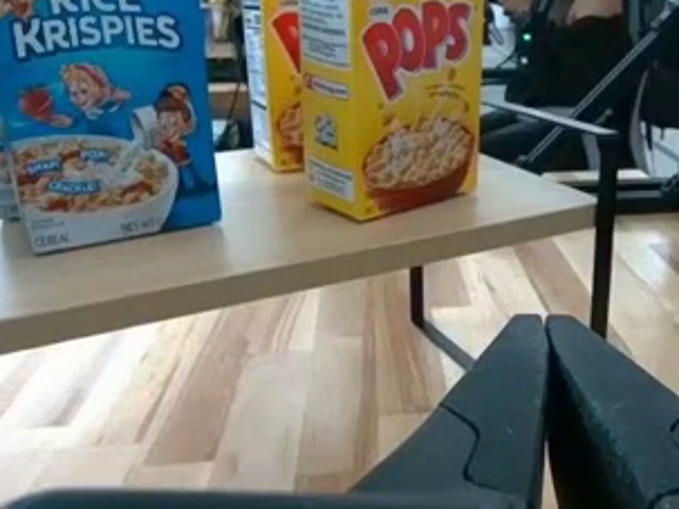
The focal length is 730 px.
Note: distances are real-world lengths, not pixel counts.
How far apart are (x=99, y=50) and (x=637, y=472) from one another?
10.74 inches

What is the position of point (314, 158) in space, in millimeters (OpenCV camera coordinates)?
(-10, -43, 332)

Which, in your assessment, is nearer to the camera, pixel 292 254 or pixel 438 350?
pixel 292 254

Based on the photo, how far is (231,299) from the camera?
10.99 inches

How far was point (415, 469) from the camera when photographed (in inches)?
2.43

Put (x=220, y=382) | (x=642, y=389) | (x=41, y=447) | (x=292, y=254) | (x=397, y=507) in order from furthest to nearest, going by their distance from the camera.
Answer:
(x=220, y=382) > (x=41, y=447) > (x=292, y=254) > (x=642, y=389) > (x=397, y=507)

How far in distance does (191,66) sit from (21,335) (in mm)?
119

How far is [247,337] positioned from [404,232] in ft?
0.899

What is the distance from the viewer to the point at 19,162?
29.1cm

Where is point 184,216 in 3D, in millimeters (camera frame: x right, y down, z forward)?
(-62, -16, 322)

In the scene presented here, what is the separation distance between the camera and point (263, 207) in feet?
1.165

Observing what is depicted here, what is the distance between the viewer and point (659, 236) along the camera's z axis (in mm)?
694

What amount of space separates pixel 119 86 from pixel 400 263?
0.418 feet

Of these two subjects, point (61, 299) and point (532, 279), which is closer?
point (61, 299)

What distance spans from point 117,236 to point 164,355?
24.3 centimetres

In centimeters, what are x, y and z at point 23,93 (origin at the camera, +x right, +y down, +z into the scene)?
(-11.1, -5.8, 28.4)

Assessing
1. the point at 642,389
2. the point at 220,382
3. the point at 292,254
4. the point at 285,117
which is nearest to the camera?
the point at 642,389

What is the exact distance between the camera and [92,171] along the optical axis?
0.301 metres

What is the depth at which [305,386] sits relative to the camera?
19.10 inches

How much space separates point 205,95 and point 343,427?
217 mm

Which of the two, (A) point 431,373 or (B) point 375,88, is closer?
(B) point 375,88

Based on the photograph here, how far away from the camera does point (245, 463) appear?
41.6 cm

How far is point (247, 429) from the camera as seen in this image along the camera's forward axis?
0.445m
